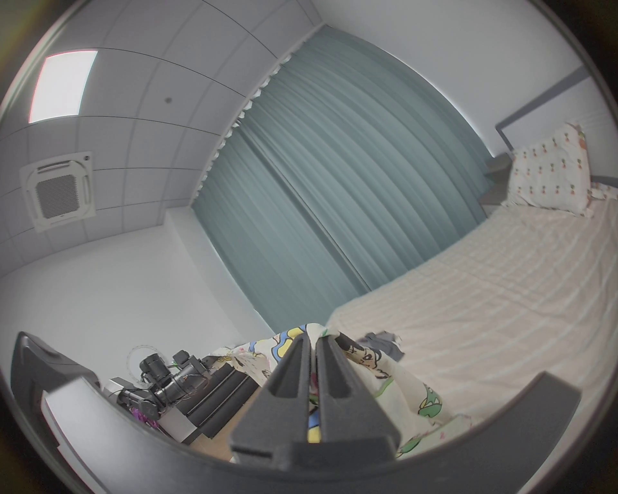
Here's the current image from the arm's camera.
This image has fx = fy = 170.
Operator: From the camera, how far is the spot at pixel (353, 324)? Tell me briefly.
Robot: Looking through the camera, the spot at pixel (353, 324) is about 105.6 cm away.
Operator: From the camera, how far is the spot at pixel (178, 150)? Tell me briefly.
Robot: Looking through the camera, the spot at pixel (178, 150) is about 153.3 cm away.
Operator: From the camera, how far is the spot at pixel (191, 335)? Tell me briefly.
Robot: Looking through the camera, the spot at pixel (191, 335) is about 180.0 cm away.
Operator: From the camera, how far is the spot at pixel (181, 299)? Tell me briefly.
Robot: Looking through the camera, the spot at pixel (181, 299) is about 196.2 cm away.
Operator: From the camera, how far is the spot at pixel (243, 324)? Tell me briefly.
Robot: Looking through the camera, the spot at pixel (243, 324) is about 214.0 cm away.
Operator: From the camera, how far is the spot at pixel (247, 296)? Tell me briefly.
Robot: Looking through the camera, the spot at pixel (247, 296) is about 239.1 cm away.
